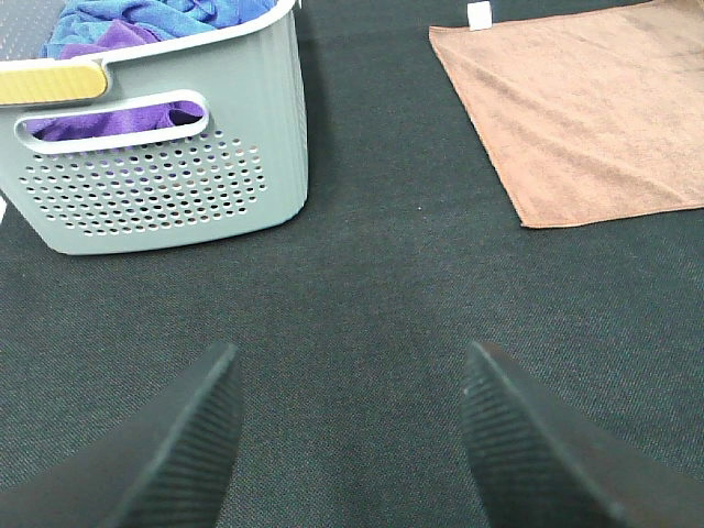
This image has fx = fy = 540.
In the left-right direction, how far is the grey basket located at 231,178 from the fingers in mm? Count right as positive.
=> -85
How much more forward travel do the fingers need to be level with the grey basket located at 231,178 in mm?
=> 299
